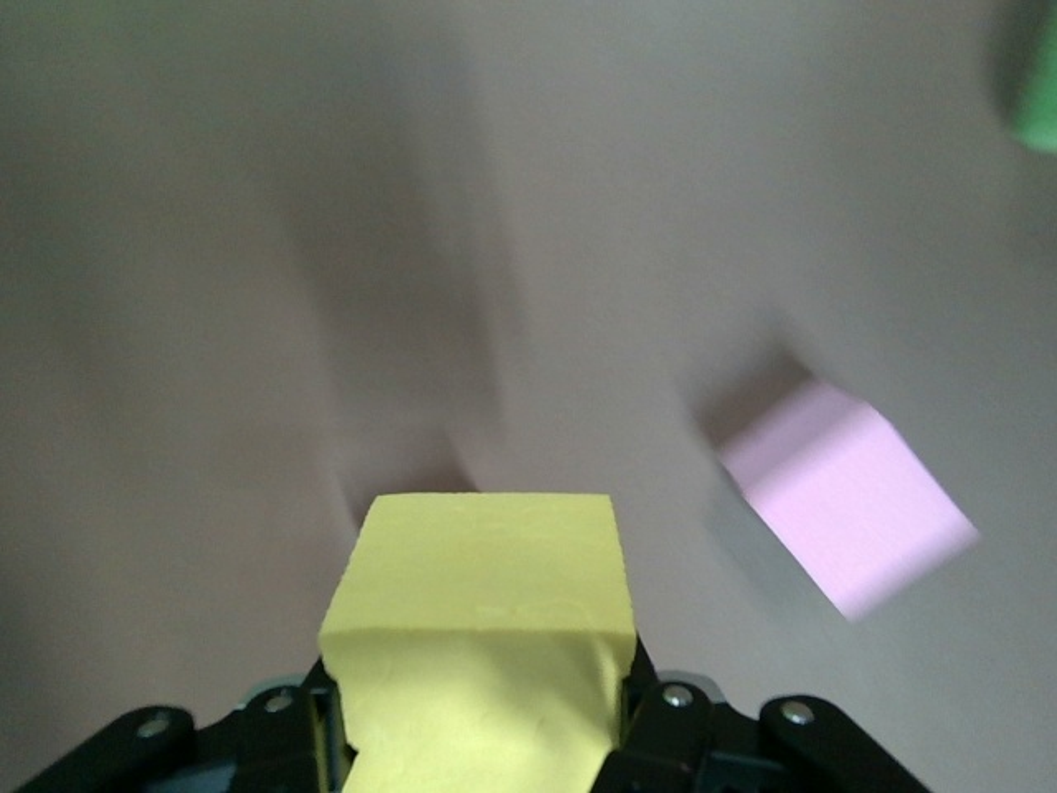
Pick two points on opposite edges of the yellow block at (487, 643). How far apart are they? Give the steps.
Real size ~ 5.7 cm
Endpoints: (321, 643), (635, 643)
Size in pixels = 635 - 321 = 314 px
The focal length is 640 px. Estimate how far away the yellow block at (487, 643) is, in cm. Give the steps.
Distance = focal length * real size / size in pixels = 640 * 5.7 / 314 = 11.6 cm
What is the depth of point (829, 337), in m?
0.295
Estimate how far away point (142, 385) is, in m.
0.327
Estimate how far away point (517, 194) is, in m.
0.297
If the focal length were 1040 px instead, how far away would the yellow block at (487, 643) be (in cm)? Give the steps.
Distance = focal length * real size / size in pixels = 1040 * 5.7 / 314 = 18.9 cm
